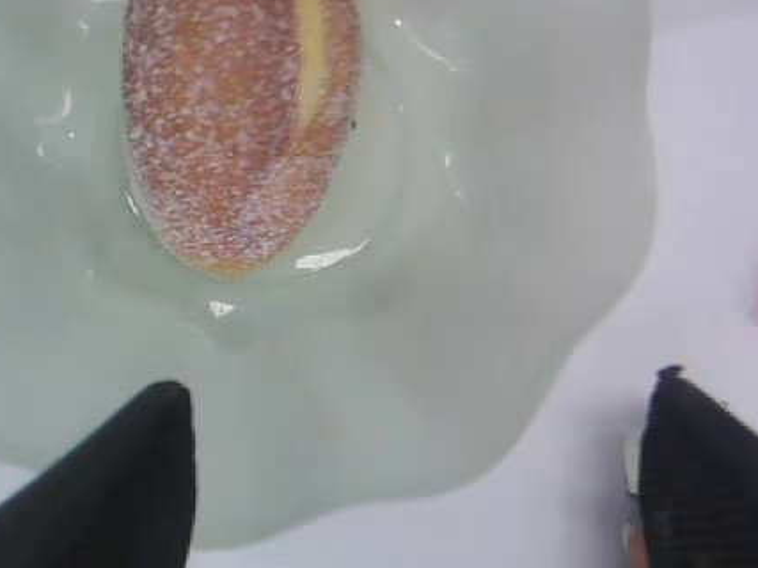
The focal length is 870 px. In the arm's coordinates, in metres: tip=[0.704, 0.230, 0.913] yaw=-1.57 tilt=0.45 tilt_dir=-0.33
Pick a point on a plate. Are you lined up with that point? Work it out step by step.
Plate: pixel (377, 366)
Where the gripper would land: (334, 343)
Gap right in the picture ~ 0.013 m
Gap up in the picture ~ -0.007 m
Picture right, in the arm's axes = (cos(yaw), sin(yaw)) = (cos(-1.57), sin(-1.57)) = (0.001, -1.000)
Picture up, in the arm's axes = (-sin(yaw), cos(yaw)) = (1.000, 0.001)
Move = gap right * picture right + gap up * picture up = 0.013 * (0.001, -1.000) + (-0.007) * (1.000, 0.001) = (-0.007, -0.013) m
New position = tip + move = (0.704, 0.230) + (-0.007, -0.013) = (0.697, 0.217) m
Length of the move = sqrt((-0.007)**2 + (-0.013)**2) = 0.015 m
Lined up (within 0.02 m)? 0.015 < 0.02, so yes
